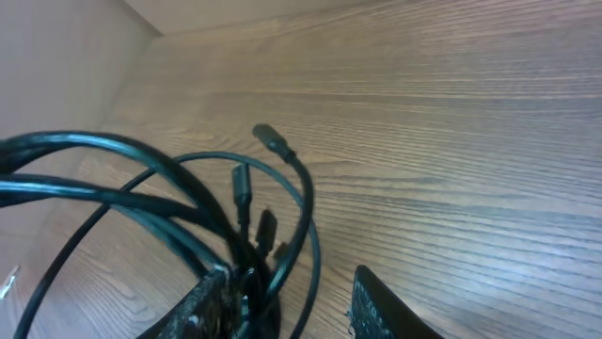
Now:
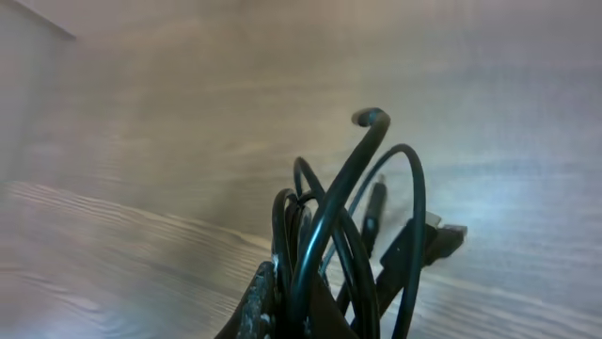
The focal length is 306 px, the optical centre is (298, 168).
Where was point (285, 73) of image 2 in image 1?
[361, 84]
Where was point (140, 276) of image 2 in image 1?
[177, 271]
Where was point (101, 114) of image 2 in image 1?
[170, 106]
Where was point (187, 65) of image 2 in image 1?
[259, 67]
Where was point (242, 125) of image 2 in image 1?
[306, 133]
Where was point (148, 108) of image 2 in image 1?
[214, 105]
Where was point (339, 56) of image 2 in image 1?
[425, 70]
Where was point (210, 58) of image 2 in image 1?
[283, 63]
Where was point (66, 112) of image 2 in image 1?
[141, 101]
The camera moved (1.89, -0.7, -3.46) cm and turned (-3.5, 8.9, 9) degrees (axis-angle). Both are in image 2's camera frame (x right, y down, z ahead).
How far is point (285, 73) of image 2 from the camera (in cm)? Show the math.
Same point in image 1: (361, 84)
Lens distortion: small
Without the rotation = (361, 84) rotated by (3.5, -8.9, -9) degrees = (298, 60)
Disparity in x = 298 - 285 = 13 px
Pixels from centre = 298 - 298 = 0 px
Depth = (focal length × move right - pixels from centre × move ahead) / disparity = (306 × 1.89 - 0 × (-3.46)) / 13 = (578.34 - 0) / 13 = 578.34 / 13 = 44.5 cm
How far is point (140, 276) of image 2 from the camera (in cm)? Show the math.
Same point in image 1: (177, 271)
Lens distortion: small
Without the rotation = (177, 271) rotated by (3.5, -8.9, -9) degrees = (139, 280)
Disparity in y = 280 - 276 = 4 px, too small to triangulate
Estimated depth ≈ 46.2 cm
